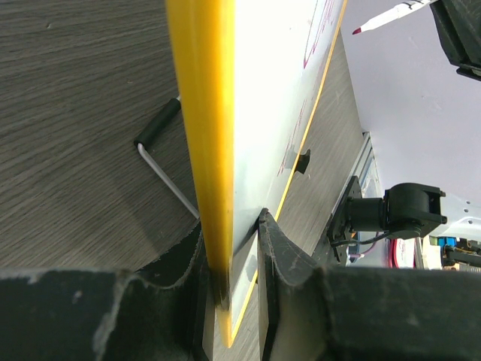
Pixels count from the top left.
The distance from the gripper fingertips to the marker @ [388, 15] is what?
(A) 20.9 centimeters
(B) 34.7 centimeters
(A) 20.9 centimeters
